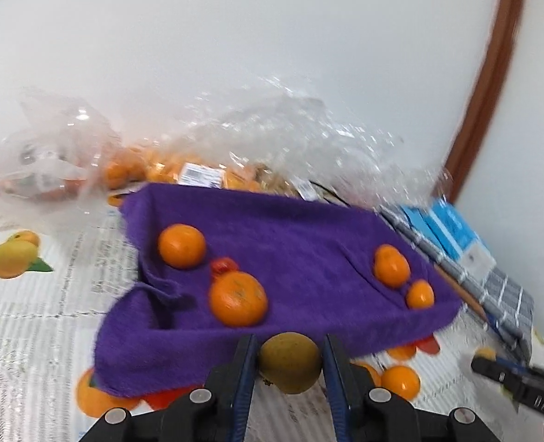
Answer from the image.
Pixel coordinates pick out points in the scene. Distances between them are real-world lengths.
Please determine how far apart pixel [481, 180] and pixel [398, 415] are.

It's about 78.3 centimeters.

Estimate the distance between the camera and pixel [388, 262].

Close to 29.5 centimeters.

how far is pixel [109, 354] from pixel [307, 176] in real life

It comes to 38.0 centimeters.

Would you say pixel [306, 230] or pixel [239, 77] is farther from the camera?

Looks like pixel [239, 77].

Compare pixel [307, 176] with pixel [481, 180]: which one is closer to the camera?

I'd say pixel [307, 176].

